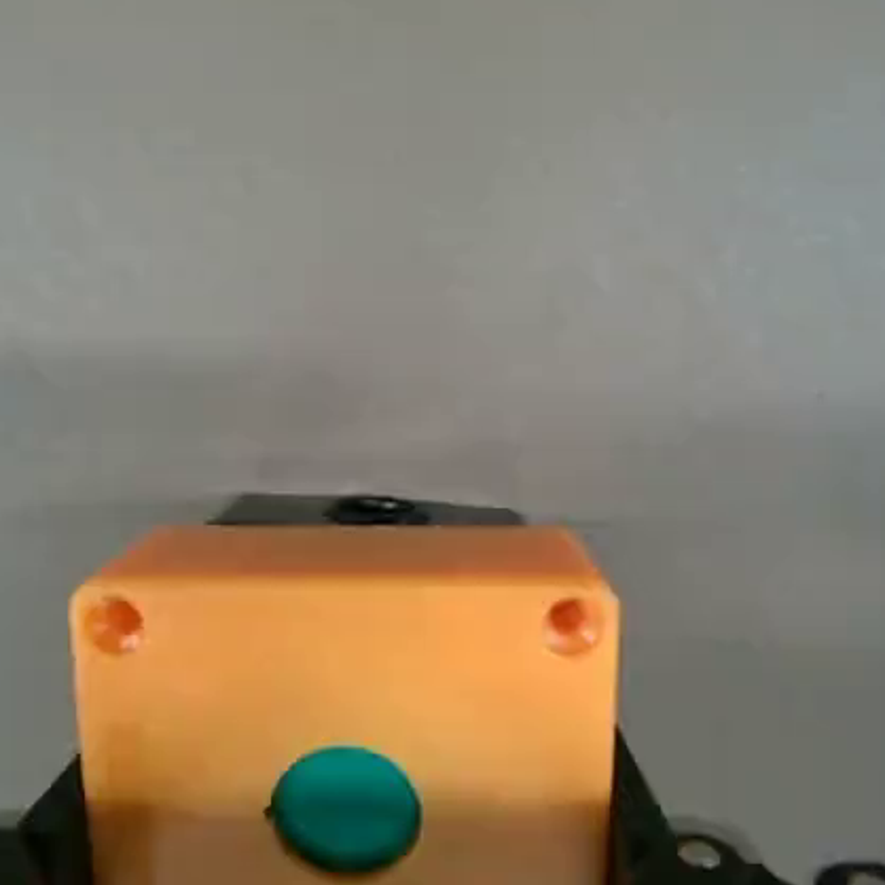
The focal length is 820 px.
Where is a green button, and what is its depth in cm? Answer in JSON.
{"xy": [346, 809], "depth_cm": 11.8}
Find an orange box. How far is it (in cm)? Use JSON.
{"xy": [341, 720], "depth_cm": 11.6}
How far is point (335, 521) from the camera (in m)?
0.190
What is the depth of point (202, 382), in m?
0.187
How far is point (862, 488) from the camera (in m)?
0.193
